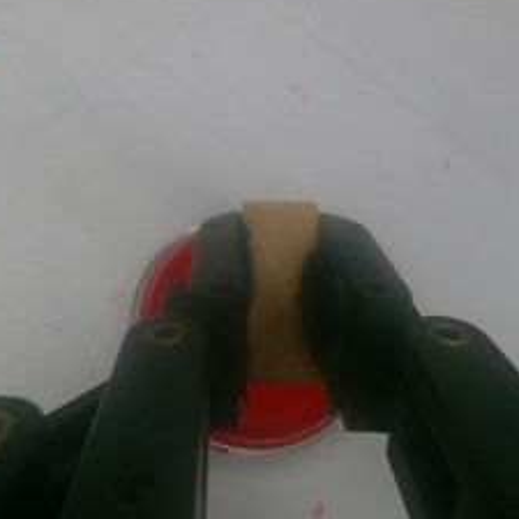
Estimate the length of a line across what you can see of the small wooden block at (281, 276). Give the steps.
Physical span ≈ 3.5 cm
Opposite edges: (280, 203), (284, 380)
Span in pixels = √((284 - 280)² + (380 - 203)²) = 177 px
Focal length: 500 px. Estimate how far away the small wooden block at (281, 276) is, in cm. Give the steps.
Distance from the camera = focal length · physical span / span in pixels = 500 · 3.5 / 177 = 9.9 cm
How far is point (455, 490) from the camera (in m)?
0.058
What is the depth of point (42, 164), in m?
0.186
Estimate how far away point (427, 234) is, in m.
0.206
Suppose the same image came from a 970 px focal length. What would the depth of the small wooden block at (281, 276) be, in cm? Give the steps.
Distance from the camera = focal length · physical span / span in pixels = 970 · 3.5 / 177 = 19.2 cm
